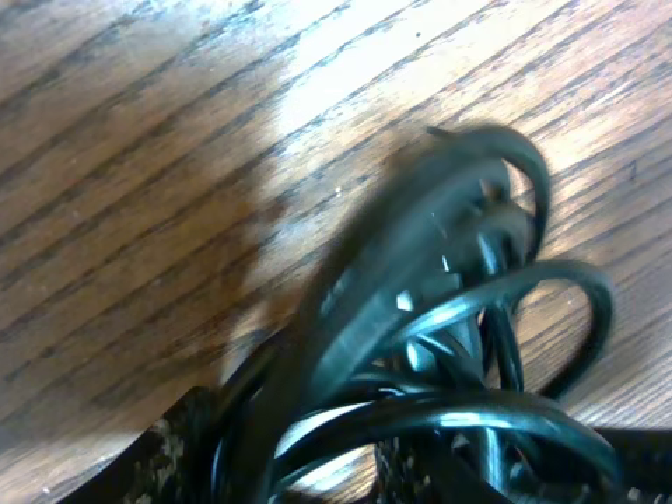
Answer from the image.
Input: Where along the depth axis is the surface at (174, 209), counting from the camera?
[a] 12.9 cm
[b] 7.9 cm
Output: b
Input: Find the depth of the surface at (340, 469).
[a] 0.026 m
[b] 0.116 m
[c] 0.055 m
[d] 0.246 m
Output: b
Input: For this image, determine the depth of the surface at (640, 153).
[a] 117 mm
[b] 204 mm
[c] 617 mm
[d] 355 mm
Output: a
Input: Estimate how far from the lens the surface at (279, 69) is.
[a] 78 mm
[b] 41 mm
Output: a
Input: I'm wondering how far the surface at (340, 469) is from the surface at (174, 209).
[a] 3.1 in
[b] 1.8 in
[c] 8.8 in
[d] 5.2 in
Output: a
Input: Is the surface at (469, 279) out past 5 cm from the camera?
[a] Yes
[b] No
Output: a
